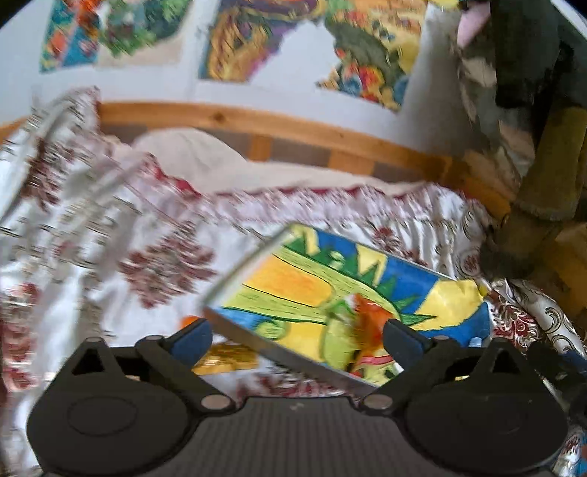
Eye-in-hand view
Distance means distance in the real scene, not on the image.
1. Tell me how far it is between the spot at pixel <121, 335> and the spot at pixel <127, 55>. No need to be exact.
Approx. 674 mm
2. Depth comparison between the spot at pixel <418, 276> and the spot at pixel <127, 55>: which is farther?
The spot at pixel <127, 55>
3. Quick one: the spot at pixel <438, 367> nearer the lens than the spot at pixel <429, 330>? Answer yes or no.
Yes
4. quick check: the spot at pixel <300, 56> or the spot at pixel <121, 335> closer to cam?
The spot at pixel <121, 335>
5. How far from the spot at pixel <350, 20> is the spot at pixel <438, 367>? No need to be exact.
Approx. 749 mm
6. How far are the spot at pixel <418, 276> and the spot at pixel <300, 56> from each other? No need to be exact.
Approx. 563 mm
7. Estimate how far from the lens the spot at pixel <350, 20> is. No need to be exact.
Approx. 523 mm
